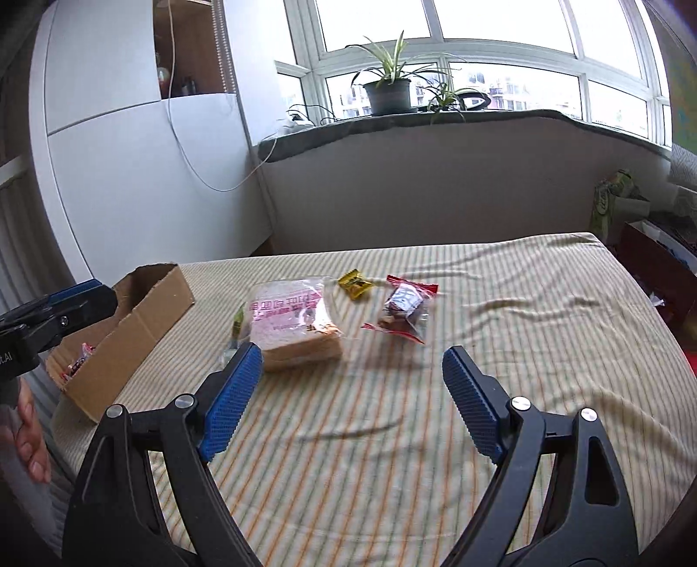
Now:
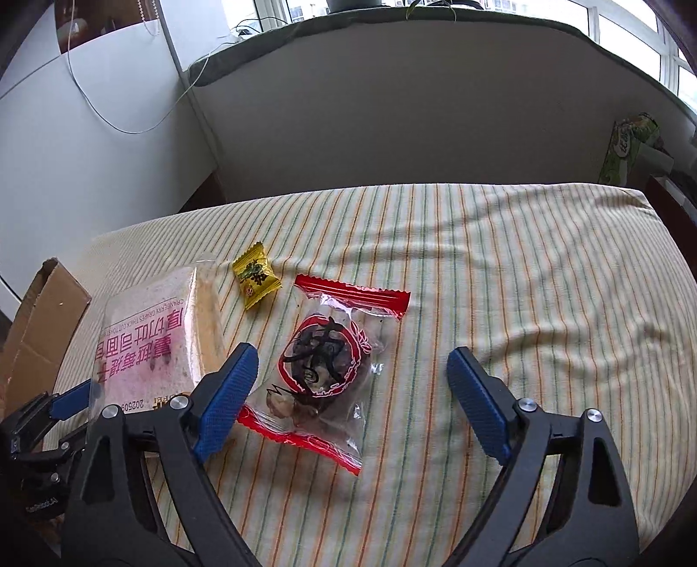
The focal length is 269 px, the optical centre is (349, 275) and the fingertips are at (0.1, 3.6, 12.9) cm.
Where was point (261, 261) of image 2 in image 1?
[359, 277]
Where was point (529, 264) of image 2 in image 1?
[499, 277]
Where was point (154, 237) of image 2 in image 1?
[261, 266]
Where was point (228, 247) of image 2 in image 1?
[331, 273]
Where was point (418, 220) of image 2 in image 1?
[441, 261]
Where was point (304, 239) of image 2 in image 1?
[380, 270]
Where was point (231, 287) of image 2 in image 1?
[339, 290]
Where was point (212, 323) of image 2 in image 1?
[334, 303]
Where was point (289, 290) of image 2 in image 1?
[376, 291]
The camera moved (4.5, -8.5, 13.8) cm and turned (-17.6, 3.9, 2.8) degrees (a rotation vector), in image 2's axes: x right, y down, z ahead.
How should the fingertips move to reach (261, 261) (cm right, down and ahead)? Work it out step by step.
Match in image 1: (359, 277)
Lens distortion: small
Without the rotation = (359, 277) rotated by (17.6, -3.9, -2.8) degrees = (339, 192)
Parallax in x = 339 − 261 = 78 px
Pixels from centre = 339 − 349 = -10 px
Depth = (focal length × move right − pixels from centre × move ahead) ÷ parallax = (269 × 4.5 − (-10) × 13.8) ÷ 78 = (1210.5 − (-138)) ÷ 78 = 1348.5 ÷ 78 = 17.3 cm
Right of the camera ≈ -5.9 cm
Down from the camera ≈ -1.0 cm
Offset = (right, down, depth) − fingertips = (-5.9, -1.0, 17.3) − (0.1, 3.6, 12.9) = (-6.0, -4.6, 4.4) cm
Between the fingers? no
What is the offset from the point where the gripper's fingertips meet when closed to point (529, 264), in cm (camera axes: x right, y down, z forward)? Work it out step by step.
Match in image 1: (499, 277)
Lens distortion: noticeable, but triangulation still works here
Without the rotation = (499, 277) rotated by (17.6, -3.9, -2.8) degrees = (480, 186)
Parallax in y = 186 − 264 = -78 px
Pixels from centre = 186 − 275 = -89 px
Depth = (focal length × move down − pixels from centre × move ahead) ÷ parallax = (269 × (-8.5) − (-89) × 13.8) ÷ (-78) = (-2286.5 − (-1228.2)) ÷ (-78) = -1058.3 ÷ (-78) = 13.6 cm
Right of the camera ≈ 10.9 cm
Down from the camera ≈ -0.6 cm
Offset = (right, down, depth) − fingertips = (10.9, -0.6, 13.6) − (0.1, 3.6, 12.9) = (10.8, -4.2, 0.7) cm
Between the fingers? no
